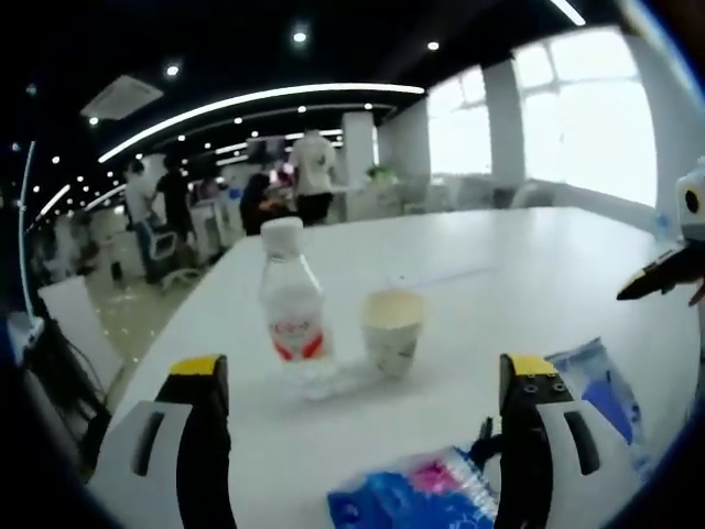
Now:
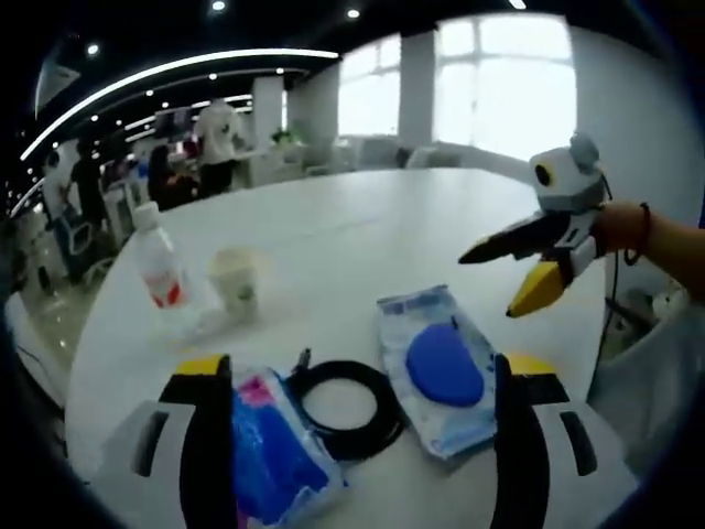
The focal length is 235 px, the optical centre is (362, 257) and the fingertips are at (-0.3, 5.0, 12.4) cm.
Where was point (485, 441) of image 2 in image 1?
out of view
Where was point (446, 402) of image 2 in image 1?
out of view
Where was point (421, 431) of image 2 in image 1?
out of view
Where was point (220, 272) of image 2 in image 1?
[387, 325]
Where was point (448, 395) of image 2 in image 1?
out of view
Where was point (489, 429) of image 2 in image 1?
out of view
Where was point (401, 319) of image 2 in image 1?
[567, 376]
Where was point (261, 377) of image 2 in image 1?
[443, 460]
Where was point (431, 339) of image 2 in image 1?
[594, 399]
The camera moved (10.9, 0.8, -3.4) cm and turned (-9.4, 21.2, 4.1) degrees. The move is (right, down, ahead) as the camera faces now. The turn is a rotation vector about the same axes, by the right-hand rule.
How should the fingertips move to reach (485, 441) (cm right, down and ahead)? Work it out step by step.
Match in image 1: out of view, so can't triangulate
Estimated depth ≈ 13.0 cm
Right of the camera ≈ 10.4 cm
Down from the camera ≈ 15.4 cm
Offset = (right, down, depth) − fingertips = (10.4, 15.4, 13.0) − (-0.3, 5.0, 12.4) = (10.7, 10.4, 0.6) cm
Would the fingertips close on that exact spot? no
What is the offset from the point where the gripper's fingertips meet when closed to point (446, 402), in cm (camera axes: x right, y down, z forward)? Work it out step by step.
Match in image 1: out of view, so can't triangulate
Estimated depth ≈ 17.7 cm
Right of the camera ≈ 7.8 cm
Down from the camera ≈ 13.4 cm
Offset = (right, down, depth) − fingertips = (7.8, 13.4, 17.7) − (-0.3, 5.0, 12.4) = (8.1, 8.4, 5.3) cm
Would the fingertips close on that exact spot? no
